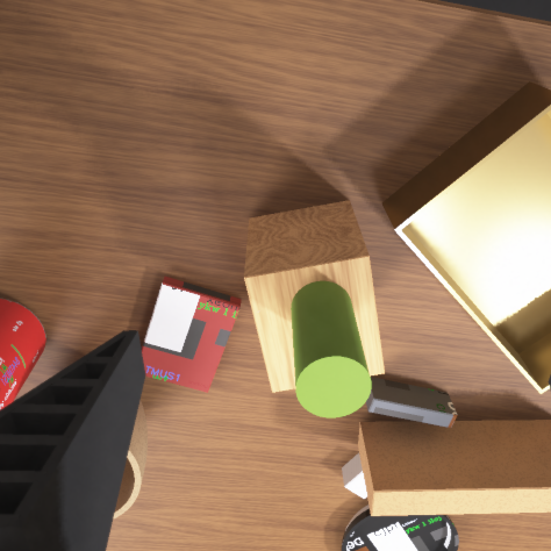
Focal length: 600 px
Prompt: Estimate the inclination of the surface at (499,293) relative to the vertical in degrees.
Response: ~90°.

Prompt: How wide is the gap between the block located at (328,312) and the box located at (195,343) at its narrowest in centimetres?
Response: ~1.6cm.

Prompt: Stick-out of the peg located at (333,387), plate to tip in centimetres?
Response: ~6.5cm.

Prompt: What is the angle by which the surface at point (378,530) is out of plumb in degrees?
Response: ~90°.

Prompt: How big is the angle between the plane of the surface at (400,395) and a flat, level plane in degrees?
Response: ~90°.

